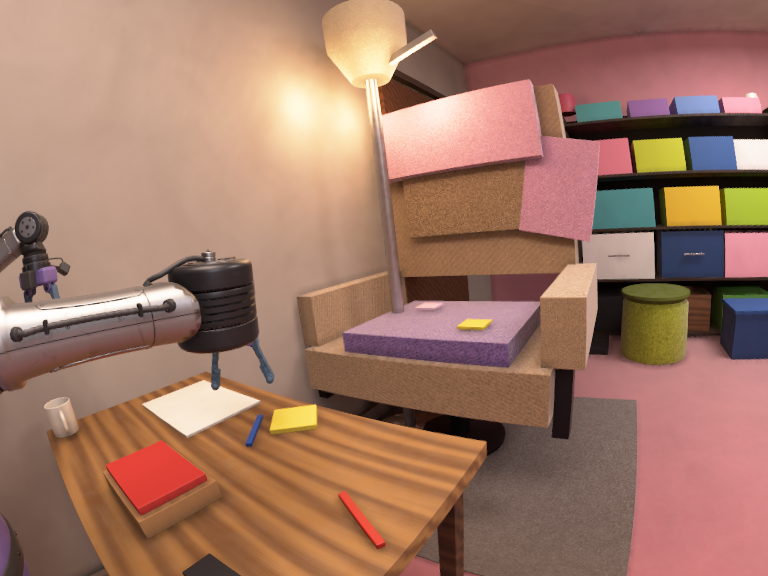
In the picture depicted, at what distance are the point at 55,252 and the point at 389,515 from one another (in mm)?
1092

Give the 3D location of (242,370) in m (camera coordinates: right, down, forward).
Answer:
(-0.545, 0.318, 1.366)

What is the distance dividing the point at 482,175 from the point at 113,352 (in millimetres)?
1724

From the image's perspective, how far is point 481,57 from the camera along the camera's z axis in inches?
125.03

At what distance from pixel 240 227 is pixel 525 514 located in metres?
1.493

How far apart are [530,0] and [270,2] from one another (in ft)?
6.291

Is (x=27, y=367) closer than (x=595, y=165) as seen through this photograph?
Yes

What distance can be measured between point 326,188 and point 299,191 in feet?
0.599

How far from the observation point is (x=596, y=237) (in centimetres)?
263.8

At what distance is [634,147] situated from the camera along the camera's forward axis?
2336mm

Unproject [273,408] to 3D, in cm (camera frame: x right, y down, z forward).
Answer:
(-26.4, 28.8, 84.8)

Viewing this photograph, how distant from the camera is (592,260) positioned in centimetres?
269.0

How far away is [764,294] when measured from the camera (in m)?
1.884

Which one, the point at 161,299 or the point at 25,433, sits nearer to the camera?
the point at 161,299

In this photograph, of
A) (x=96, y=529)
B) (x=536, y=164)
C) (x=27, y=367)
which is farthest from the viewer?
(x=536, y=164)

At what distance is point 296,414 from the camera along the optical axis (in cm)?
78.4

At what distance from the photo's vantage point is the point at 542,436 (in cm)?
157.8

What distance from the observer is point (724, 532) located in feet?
2.246

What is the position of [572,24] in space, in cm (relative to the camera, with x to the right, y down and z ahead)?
(159.3, -222.6, 237.8)

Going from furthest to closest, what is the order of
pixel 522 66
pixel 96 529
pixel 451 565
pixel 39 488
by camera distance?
1. pixel 522 66
2. pixel 39 488
3. pixel 451 565
4. pixel 96 529

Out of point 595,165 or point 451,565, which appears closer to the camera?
point 451,565

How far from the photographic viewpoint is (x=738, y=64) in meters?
1.849

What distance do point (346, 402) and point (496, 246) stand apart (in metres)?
1.090
